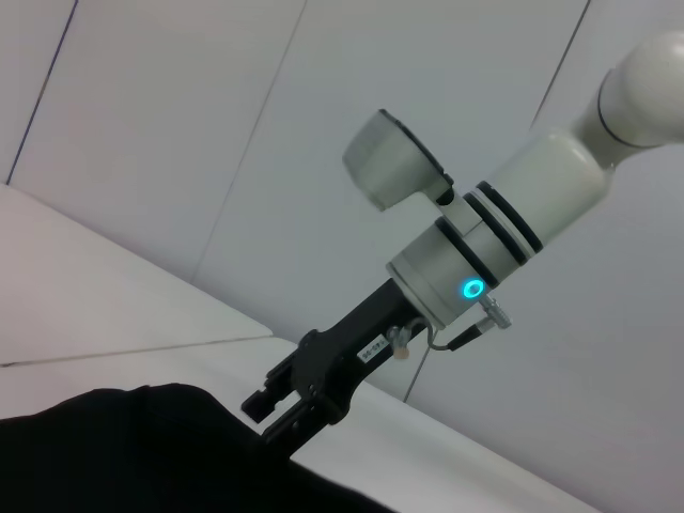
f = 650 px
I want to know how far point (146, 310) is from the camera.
76.3 centimetres
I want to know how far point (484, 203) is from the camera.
42.6 centimetres
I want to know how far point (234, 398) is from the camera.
61.4 centimetres
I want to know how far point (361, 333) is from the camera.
45.1 centimetres
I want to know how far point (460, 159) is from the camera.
83.7 centimetres
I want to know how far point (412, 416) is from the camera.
80.0 centimetres
